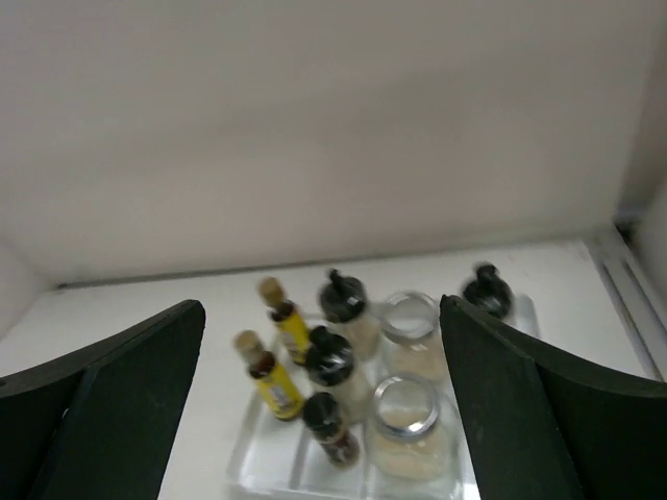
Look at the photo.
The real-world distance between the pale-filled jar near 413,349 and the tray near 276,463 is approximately 0.213 m.
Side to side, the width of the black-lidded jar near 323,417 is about 0.033 m.
